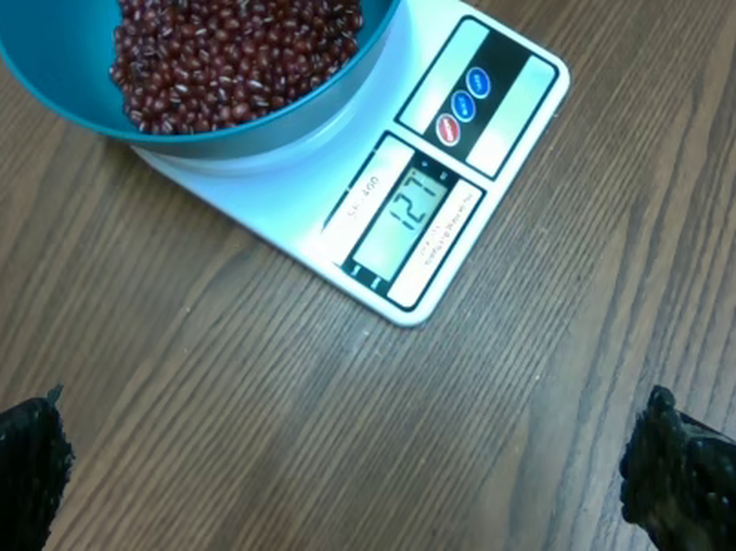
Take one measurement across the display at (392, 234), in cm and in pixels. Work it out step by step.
True size: about 5.1 cm
Edge pixels: (370, 271), (428, 178)
Apparent size = sqrt((428 - 370)^2 + (271 - 178)^2) = 110 px
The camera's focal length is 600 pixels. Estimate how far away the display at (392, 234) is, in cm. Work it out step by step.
Depth = focal length * true size / apparent size = 600 * 5.1 / 110 = 27.8 cm
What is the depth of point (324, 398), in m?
0.273
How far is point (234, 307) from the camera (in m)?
0.288
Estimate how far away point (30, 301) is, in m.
0.300
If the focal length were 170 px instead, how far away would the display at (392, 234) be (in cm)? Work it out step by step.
Depth = focal length * true size / apparent size = 170 * 5.1 / 110 = 7.9 cm
